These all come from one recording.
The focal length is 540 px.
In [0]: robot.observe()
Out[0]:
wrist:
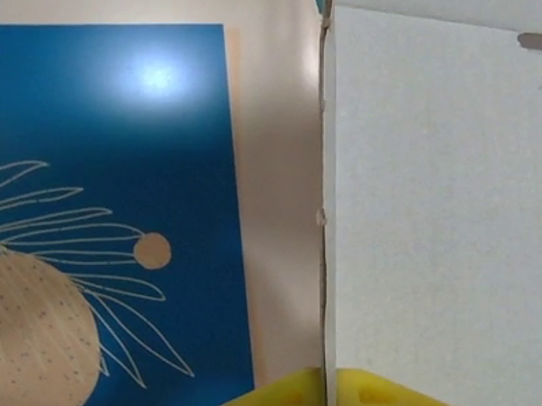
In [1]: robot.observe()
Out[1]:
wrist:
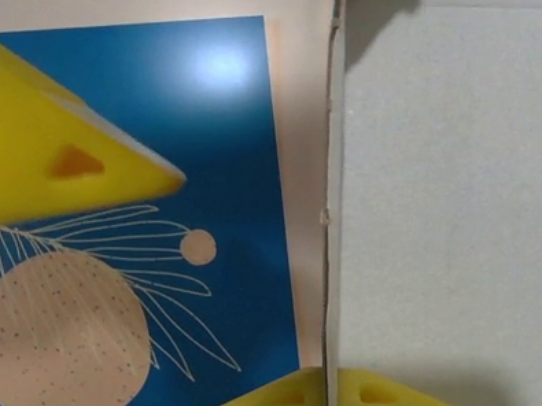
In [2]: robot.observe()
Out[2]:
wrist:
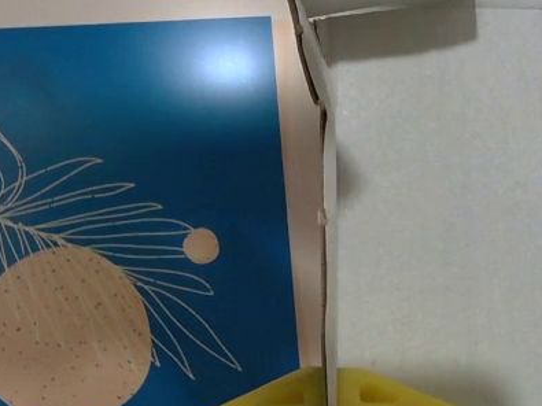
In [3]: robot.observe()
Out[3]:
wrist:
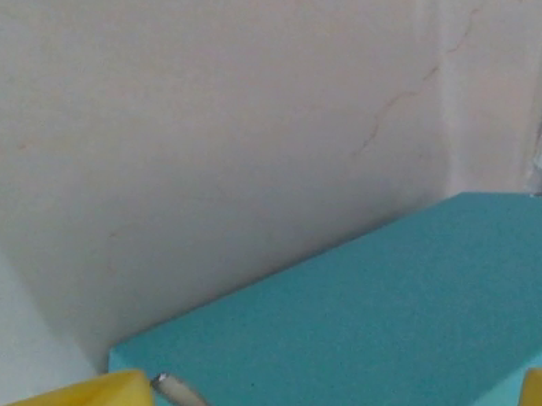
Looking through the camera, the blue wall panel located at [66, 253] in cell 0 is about 54 centimeters away.
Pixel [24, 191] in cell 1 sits 7 centimeters from the camera.
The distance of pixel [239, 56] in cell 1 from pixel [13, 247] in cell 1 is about 29 centimeters.
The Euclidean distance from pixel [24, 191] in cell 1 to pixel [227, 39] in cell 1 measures 51 centimeters.
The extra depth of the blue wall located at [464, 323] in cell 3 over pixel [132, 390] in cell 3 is 6 centimeters.
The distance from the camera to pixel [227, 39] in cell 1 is 55 centimeters.
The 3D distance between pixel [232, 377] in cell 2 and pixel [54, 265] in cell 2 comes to 21 centimeters.
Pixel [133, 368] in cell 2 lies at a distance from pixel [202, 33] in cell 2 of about 34 centimeters.
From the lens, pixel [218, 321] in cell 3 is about 20 centimeters away.
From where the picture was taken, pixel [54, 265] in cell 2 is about 55 centimeters away.
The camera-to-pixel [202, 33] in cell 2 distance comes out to 55 centimeters.
